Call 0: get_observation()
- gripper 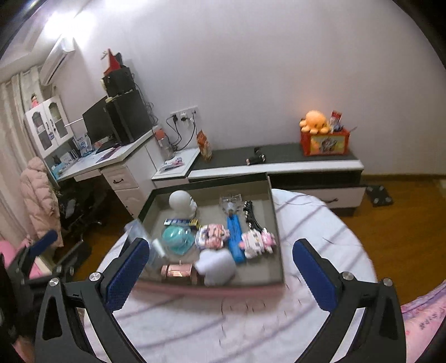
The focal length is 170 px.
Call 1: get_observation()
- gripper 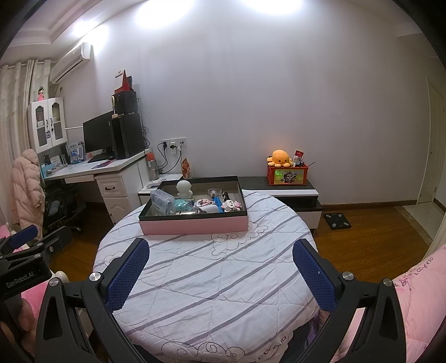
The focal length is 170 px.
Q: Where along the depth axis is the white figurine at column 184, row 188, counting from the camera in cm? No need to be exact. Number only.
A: 55
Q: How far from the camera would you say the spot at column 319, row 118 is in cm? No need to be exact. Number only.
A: 126
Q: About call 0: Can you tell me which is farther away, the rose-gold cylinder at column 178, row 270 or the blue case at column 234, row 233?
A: blue case
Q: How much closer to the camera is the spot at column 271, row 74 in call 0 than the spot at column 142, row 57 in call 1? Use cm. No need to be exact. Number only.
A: 25
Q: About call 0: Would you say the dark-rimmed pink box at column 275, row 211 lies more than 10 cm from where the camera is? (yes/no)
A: Yes
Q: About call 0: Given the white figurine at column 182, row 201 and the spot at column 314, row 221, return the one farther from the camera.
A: white figurine at column 182, row 201
